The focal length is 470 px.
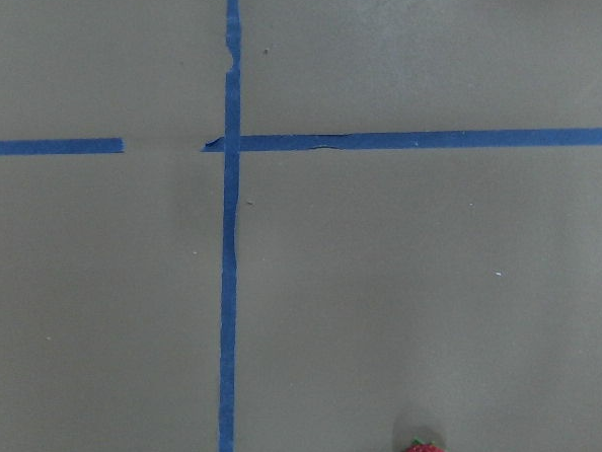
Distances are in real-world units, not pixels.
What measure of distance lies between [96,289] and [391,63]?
23.3cm

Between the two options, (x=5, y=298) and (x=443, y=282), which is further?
(x=5, y=298)

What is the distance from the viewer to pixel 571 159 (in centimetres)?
26.8

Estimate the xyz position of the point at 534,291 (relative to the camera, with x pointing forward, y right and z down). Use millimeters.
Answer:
(270, 135, 38)

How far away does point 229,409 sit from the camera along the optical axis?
0.955 ft

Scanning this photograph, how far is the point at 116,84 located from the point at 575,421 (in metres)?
0.344

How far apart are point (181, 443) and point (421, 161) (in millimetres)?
227

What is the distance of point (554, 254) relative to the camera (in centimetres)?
26.9

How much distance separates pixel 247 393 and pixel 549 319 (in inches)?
7.23

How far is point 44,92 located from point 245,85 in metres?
0.136

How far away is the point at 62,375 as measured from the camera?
1.001ft

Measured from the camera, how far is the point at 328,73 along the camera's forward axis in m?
0.286

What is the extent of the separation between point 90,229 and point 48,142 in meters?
0.065

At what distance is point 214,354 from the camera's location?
293 millimetres

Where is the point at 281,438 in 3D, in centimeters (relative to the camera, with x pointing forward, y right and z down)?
(28.7, -1.2, 12.9)

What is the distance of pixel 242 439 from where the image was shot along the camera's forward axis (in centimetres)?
28.9

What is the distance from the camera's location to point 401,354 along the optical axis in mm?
279

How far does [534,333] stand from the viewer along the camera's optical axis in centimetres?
26.9

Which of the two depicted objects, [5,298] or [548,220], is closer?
[548,220]

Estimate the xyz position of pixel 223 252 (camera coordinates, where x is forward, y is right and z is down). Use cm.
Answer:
(29.3, -4.8, 1.7)
